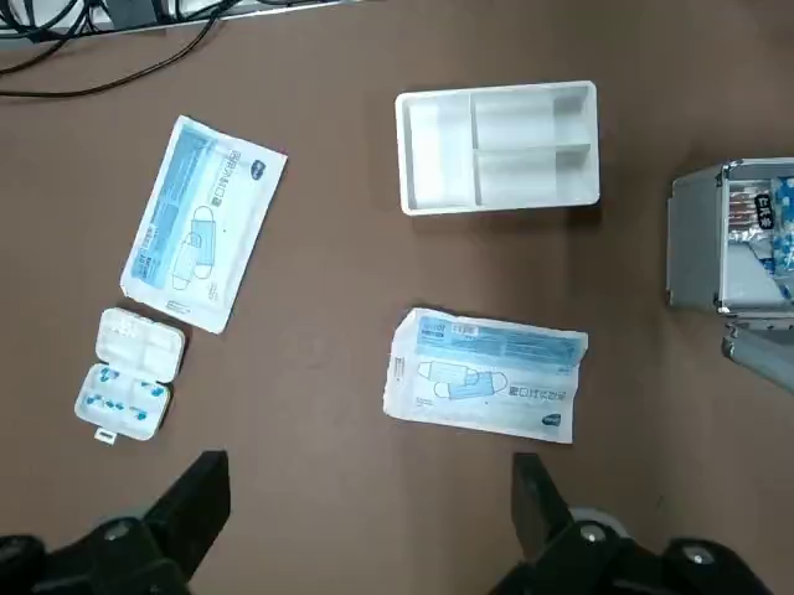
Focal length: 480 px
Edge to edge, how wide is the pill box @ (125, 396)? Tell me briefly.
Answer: The width across the pill box @ (125, 396) works out to 109 millimetres.
